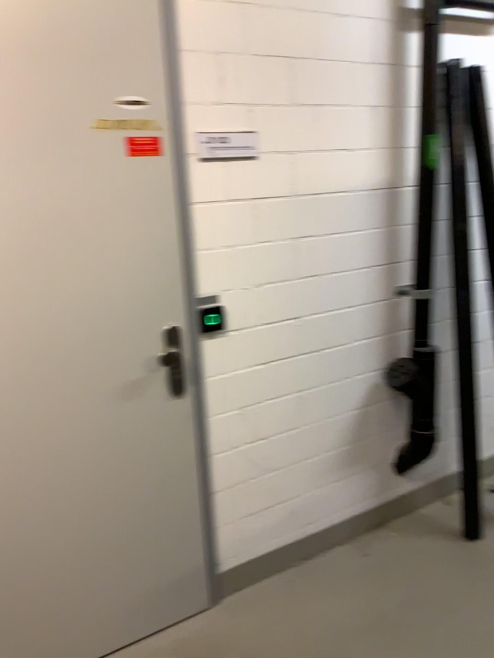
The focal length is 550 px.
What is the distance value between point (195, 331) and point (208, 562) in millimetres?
884

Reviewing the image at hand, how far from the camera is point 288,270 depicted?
1.97 meters

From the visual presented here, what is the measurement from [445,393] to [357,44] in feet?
4.64

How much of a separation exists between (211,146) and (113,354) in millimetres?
720

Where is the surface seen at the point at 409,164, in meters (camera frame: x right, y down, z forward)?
(0.64, -0.61, 2.14)

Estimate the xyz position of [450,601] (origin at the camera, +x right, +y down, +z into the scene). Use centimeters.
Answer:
(76, 104, 204)

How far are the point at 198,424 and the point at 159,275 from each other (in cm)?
54

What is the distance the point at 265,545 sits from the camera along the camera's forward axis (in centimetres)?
217

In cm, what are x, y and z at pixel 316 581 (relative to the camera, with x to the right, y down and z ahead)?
(28, 103, 218)

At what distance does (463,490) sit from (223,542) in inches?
40.6

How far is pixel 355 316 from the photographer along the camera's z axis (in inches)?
85.1

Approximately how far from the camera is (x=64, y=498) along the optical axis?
170 centimetres

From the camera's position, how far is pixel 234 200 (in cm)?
181

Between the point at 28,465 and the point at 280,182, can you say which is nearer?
the point at 28,465

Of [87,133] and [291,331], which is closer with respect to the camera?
[87,133]

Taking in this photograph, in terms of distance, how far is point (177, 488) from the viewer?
6.23 ft

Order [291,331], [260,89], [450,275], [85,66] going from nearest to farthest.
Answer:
1. [85,66]
2. [260,89]
3. [291,331]
4. [450,275]

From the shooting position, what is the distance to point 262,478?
210 cm

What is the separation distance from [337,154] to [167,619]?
178cm

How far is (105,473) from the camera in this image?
1752mm

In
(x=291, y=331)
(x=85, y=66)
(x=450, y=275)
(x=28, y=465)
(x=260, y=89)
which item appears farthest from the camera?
(x=450, y=275)

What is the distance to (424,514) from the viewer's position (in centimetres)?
254

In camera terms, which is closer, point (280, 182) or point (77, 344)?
point (77, 344)
